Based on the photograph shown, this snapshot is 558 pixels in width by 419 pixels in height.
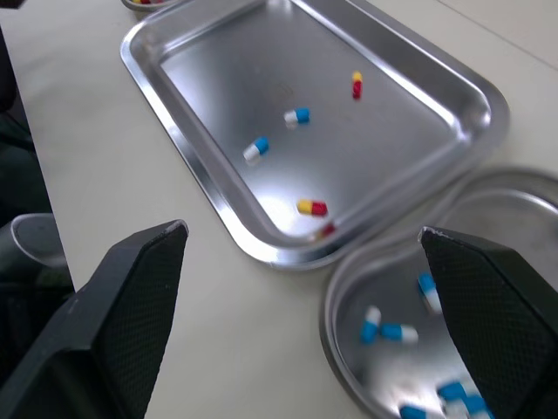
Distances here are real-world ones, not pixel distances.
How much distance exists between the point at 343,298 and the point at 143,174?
0.18 m

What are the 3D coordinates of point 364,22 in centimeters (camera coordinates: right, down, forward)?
(7.9, -17.0, 30.2)

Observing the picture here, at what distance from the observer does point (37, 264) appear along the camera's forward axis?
39.0 cm

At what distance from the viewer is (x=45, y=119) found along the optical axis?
0.32 m

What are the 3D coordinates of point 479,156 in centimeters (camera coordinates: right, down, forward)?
(12.9, -3.5, 21.4)

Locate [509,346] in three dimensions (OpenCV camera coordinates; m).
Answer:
(0.046, 0.026, 0.065)

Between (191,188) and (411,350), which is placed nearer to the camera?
(411,350)

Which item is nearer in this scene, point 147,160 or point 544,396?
point 544,396

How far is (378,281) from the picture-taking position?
0.656 ft

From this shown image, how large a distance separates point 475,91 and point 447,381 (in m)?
0.19

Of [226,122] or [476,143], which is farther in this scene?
[226,122]

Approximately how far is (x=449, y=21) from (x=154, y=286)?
33.9 cm

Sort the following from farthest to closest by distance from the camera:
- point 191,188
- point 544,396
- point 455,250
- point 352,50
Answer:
1. point 352,50
2. point 191,188
3. point 455,250
4. point 544,396

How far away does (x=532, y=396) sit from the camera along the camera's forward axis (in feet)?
0.20

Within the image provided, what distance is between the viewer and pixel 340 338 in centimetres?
18.8

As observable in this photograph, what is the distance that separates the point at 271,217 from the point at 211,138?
0.09 meters

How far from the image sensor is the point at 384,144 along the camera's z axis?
25.0 cm

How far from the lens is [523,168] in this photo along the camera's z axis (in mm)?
212

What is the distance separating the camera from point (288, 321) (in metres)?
0.20

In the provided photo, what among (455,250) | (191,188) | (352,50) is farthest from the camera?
(352,50)

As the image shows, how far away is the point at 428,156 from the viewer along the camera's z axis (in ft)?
0.77

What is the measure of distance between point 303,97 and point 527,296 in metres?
0.25

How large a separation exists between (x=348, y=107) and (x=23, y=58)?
1.179 feet
